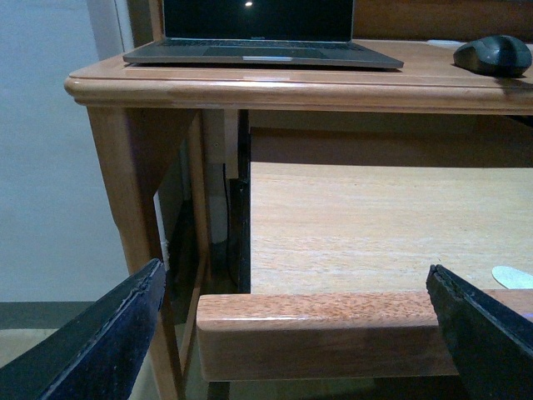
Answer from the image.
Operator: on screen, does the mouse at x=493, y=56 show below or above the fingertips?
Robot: Above
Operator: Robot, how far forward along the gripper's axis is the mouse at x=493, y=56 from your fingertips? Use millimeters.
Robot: 314 mm
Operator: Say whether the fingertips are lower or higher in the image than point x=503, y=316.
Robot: Higher
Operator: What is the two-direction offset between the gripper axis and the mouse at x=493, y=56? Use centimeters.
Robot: Right: 24.0 cm; up: 3.0 cm
